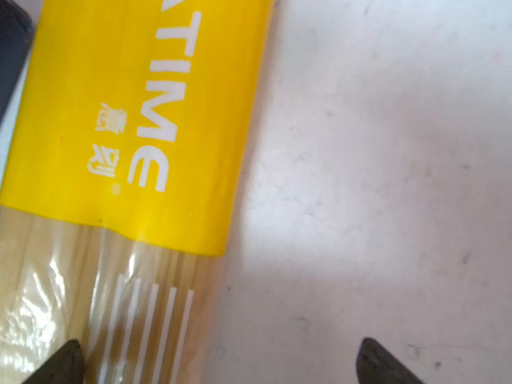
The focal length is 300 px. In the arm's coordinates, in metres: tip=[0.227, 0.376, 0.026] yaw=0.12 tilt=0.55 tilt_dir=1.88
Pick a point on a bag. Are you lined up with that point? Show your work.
Bag: pixel (140, 83)
Going straight down, the gripper lands at: (218, 333)
Offset right in the image ≈ -0.021 m
Offset up in the image ≈ 0.081 m
Image right, in the arm's axes = (cos(yaw), sin(yaw)) = (cos(0.12), sin(0.12)) = (0.993, 0.120)
Image up, in the arm's axes = (-sin(yaw), cos(yaw)) = (-0.120, 0.993)
Move = offset right * image right + offset up * image up = -0.021 * (0.993, 0.120) + 0.081 * (-0.120, 0.993) = (-0.031, 0.078) m
New position = tip + move = (0.227, 0.376) + (-0.031, 0.078) = (0.196, 0.454) m
Distance to move = sqrt((-0.031)^2 + 0.078^2) = 0.084 m
Lined up (within 0.02 m)? 0.084 >= 0.02, so no
